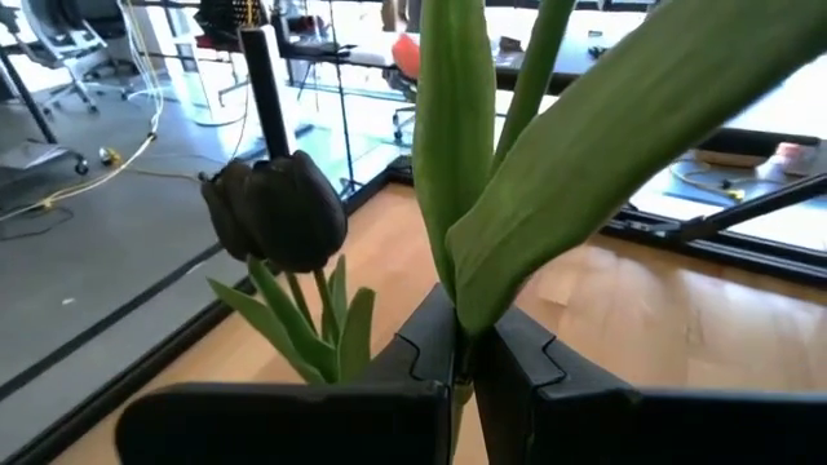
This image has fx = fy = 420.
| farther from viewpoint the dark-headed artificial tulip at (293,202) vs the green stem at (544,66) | the dark-headed artificial tulip |
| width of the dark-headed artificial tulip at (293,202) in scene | 1.3 in |
